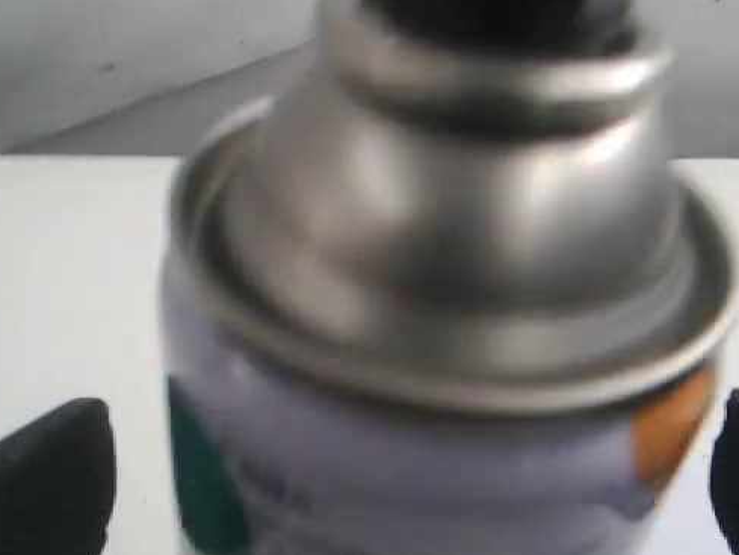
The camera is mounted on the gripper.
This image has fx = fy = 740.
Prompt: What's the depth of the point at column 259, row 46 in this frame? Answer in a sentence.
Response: Looking through the camera, the point at column 259, row 46 is about 0.425m away.

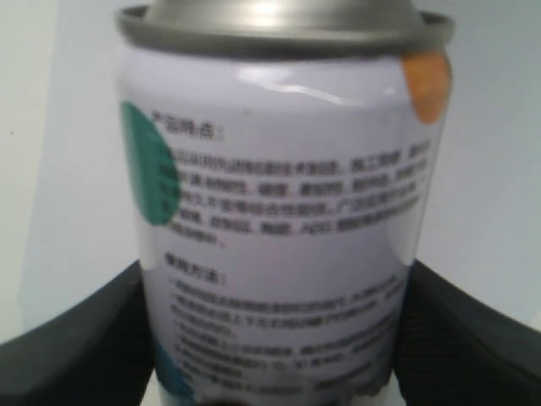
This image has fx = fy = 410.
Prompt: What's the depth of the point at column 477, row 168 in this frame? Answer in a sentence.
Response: Looking through the camera, the point at column 477, row 168 is about 0.156m away.

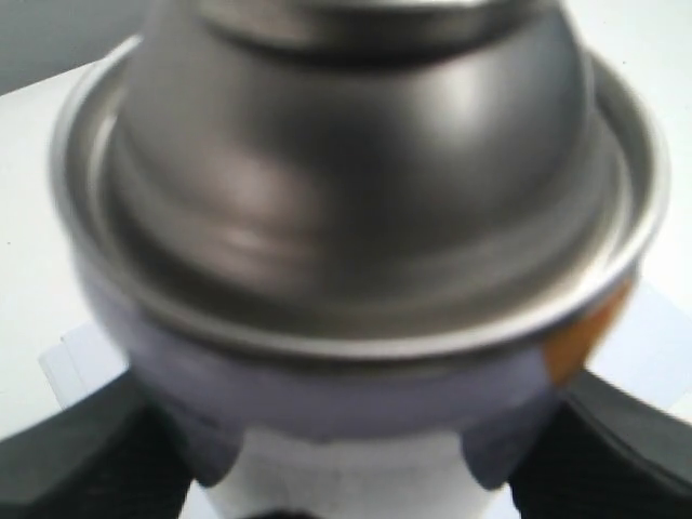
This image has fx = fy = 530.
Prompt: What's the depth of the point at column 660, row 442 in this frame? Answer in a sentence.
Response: Looking through the camera, the point at column 660, row 442 is about 0.070m away.

